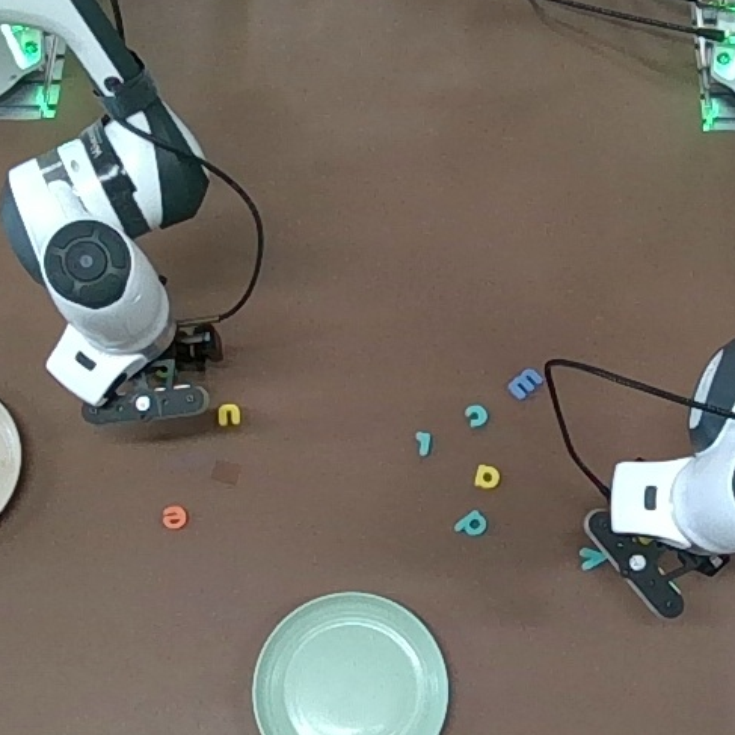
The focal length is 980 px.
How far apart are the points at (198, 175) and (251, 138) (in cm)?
42.7
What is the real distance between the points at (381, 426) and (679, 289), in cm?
40.1
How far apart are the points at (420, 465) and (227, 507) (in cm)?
22.2
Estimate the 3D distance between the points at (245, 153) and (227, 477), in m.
0.43
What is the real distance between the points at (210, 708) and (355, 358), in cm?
42.6
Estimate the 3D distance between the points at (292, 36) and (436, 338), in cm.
46.5
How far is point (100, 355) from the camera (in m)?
0.92
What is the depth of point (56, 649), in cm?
104.7
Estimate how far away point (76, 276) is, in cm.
78.7
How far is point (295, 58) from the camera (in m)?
1.28
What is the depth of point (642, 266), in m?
1.20
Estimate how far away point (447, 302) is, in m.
1.18
